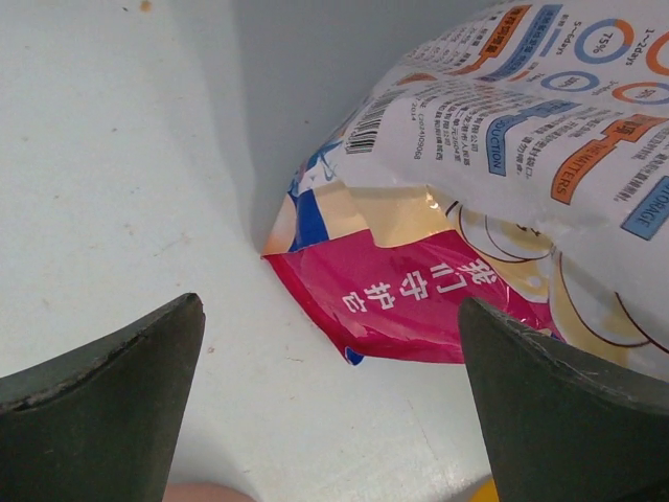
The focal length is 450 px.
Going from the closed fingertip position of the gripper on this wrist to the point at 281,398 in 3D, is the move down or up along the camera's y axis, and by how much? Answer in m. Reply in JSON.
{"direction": "down", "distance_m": 0.083}

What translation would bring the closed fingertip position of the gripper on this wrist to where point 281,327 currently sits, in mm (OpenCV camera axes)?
(-33, 34, 156)

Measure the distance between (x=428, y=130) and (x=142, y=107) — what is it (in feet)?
0.566

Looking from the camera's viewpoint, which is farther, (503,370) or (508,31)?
(508,31)

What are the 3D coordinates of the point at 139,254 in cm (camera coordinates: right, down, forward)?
(-11.6, 0.2, 26.5)

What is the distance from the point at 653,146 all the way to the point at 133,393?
0.163 metres

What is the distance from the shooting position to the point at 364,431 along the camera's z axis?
33.6 cm

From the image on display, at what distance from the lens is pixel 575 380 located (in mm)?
80

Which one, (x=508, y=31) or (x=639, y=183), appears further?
(x=508, y=31)

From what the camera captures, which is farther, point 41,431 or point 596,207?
point 596,207

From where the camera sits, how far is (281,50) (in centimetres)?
30.0

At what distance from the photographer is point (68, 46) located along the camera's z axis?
0.247 meters

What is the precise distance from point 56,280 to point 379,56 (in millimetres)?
262

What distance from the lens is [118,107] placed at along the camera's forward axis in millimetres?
259

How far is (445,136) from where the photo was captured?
0.186 metres

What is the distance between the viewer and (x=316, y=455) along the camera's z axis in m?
0.319

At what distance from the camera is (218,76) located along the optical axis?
283 millimetres

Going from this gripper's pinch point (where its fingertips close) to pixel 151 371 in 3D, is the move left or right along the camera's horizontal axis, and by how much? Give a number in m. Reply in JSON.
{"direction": "left", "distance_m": 0.042}

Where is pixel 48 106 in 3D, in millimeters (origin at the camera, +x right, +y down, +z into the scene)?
(-156, -79, 243)

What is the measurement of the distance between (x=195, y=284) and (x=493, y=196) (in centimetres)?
18.8

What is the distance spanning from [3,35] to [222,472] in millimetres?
282

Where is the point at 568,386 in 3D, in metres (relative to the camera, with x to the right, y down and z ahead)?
(0.042, 0.024, 0.080)

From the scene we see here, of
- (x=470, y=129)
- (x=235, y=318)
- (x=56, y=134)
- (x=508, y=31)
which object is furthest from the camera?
(x=235, y=318)

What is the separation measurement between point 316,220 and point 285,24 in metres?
0.146

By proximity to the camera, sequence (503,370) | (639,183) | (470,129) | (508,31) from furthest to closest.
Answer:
(508,31) > (470,129) > (639,183) > (503,370)

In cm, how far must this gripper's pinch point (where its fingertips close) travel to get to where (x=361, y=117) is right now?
11.3

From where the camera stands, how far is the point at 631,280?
0.128 metres
